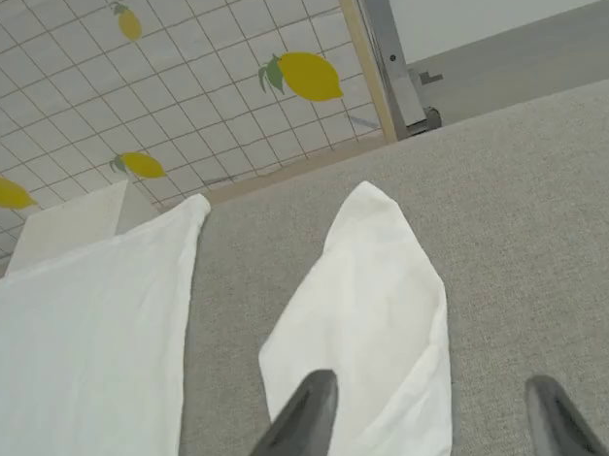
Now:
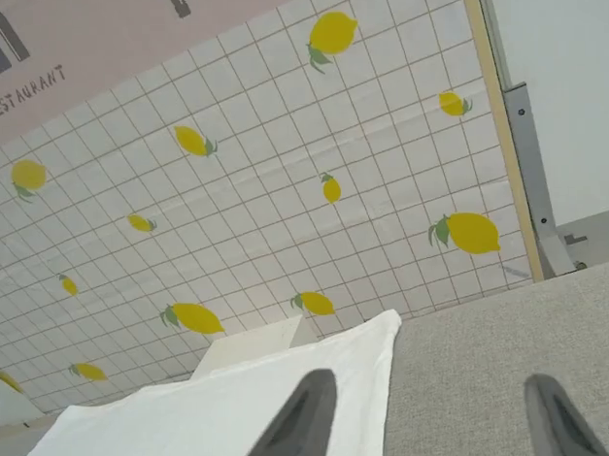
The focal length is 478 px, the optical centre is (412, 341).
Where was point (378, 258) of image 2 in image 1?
[205, 109]
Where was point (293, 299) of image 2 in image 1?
[113, 161]
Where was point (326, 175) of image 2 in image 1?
[119, 5]
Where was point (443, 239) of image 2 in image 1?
[277, 84]
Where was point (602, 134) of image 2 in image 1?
out of view
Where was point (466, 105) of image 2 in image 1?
out of view
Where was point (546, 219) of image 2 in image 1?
[395, 56]
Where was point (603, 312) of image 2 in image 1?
[395, 200]
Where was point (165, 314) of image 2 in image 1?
out of view
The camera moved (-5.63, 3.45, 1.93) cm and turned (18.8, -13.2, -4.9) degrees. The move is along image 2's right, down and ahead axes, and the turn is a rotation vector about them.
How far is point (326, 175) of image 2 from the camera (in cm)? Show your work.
Match in image 1: (119, 5)
Lens distortion: too large to triangulate
Depth ≈ 80.1 cm
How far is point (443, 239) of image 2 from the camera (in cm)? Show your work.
Match in image 1: (277, 84)
Lens distortion: small
Corrected for the turn = (277, 84) rotated by (-18.8, 13.2, 4.9) degrees = (412, 262)
Parallax in x = 412 − 443 = -31 px
Pixels from centre = 412 − 412 = 0 px
Depth = (focal length × move right − pixels from centre × move ahead) / parallax = (478 × (-5.63) − 0 × 1.93) / (-31) = (-2691.14 − 0) / (-31) = -2691.14 / (-31) = 86.8 cm
